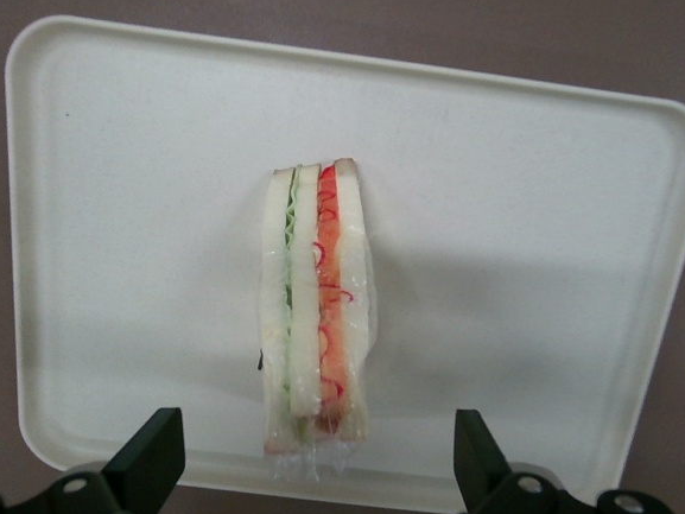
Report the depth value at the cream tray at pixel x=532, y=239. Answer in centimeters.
About 26.3 centimeters
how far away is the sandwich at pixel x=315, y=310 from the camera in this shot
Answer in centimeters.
About 19.8 centimeters
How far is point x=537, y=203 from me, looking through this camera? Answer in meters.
About 0.259 meters
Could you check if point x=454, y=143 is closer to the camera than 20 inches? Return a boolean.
True
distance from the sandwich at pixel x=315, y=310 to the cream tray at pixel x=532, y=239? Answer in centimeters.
About 14.2 centimeters
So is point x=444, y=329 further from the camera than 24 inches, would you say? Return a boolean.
False
